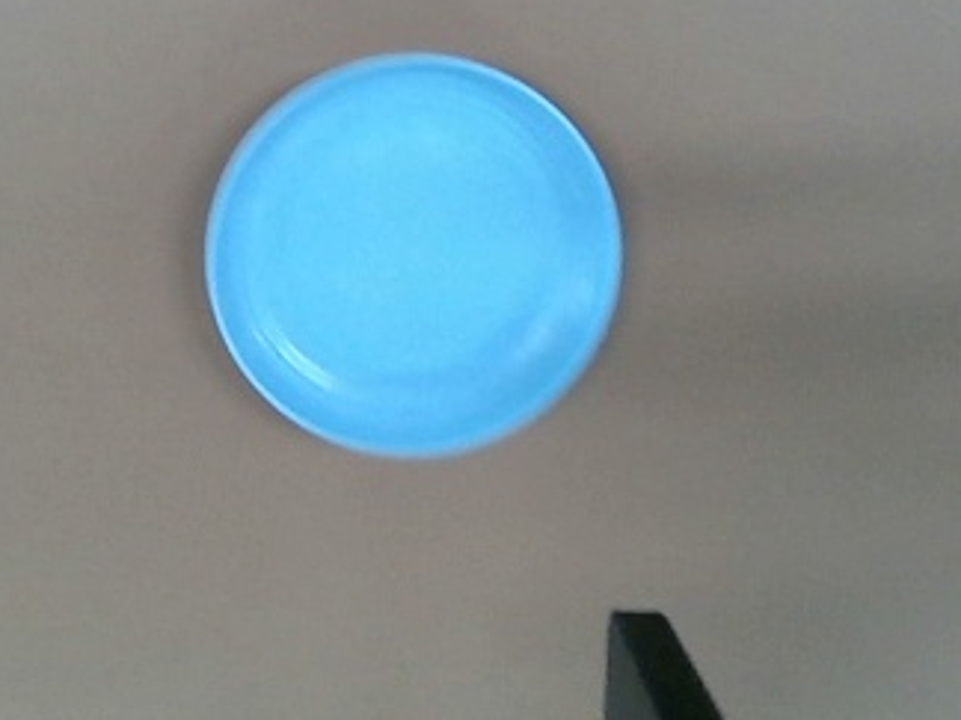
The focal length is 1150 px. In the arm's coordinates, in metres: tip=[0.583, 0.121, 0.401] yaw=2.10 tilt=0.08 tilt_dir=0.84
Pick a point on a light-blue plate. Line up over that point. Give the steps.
Light-blue plate: at (416, 241)
Going straight down, the gripper lands at: (302, 179)
Error right in the image ≈ 0.056 m
Error up in the image ≈ -0.031 m
Image right, in the arm's axes = (cos(yaw), sin(yaw)) = (cos(2.10), sin(2.10)) = (-0.505, 0.863)
Image up, in the arm's axes = (-sin(yaw), cos(yaw)) = (-0.863, -0.505)
Move = error right * image right + error up * image up = 0.056 * (-0.505, 0.863) + (-0.031) * (-0.863, -0.505) = (-0.002, 0.064) m
Target = tip + move = (0.583, 0.121) + (-0.002, 0.064) = (0.581, 0.185) m
Distance to move = sqrt((-0.002)^2 + 0.064^2) = 0.064 m
Already lined up (within 0.02 m)? 0.064 >= 0.02, so no
